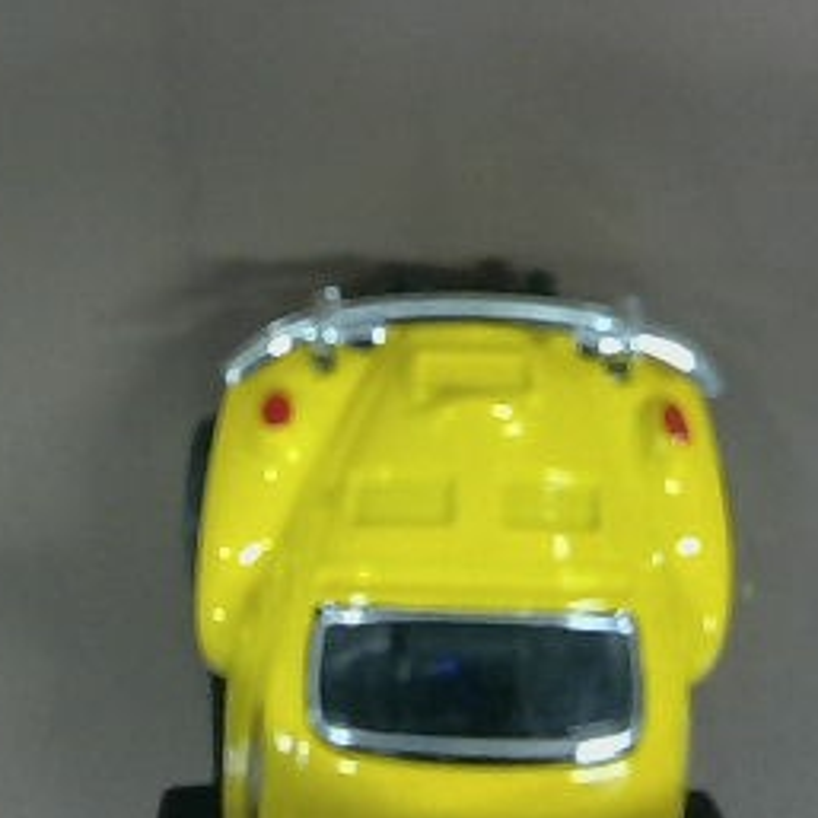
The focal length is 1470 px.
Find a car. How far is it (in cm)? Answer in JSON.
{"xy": [469, 533], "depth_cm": 12.3}
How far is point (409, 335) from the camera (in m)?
0.129
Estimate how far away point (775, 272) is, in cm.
13.6
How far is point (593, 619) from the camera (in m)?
0.121
